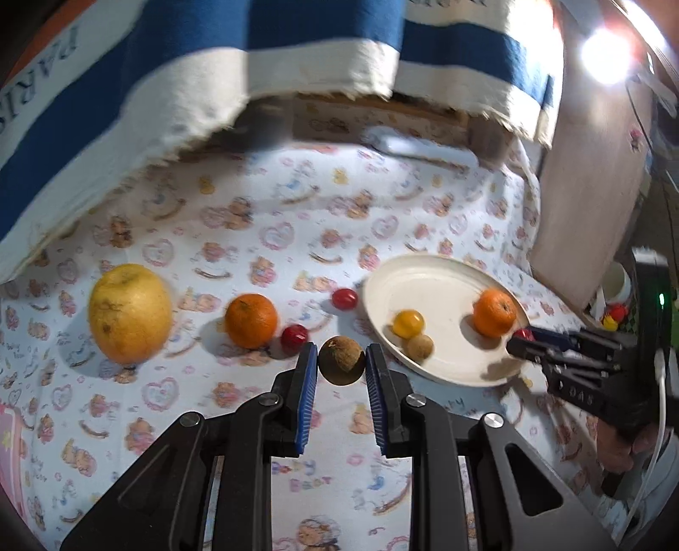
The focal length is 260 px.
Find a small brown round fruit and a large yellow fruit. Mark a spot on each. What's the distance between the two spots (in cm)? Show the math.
Small brown round fruit: at (341, 360), depth ~ 11.4 cm
Large yellow fruit: at (129, 313), depth ~ 15.3 cm
Gap in the image plane ~ 16.4 cm
Depth gap = 15.3 - 11.4 = 3.9 cm
Distance = sqrt(gap in the image plane**2 + depth gap**2) = sqrt(16.4**2 + 3.9**2) = 16.9 cm
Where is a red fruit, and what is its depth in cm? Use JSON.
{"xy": [294, 334], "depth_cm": 21.4}
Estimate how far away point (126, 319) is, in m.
0.151
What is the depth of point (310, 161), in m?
0.233
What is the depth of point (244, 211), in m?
0.239
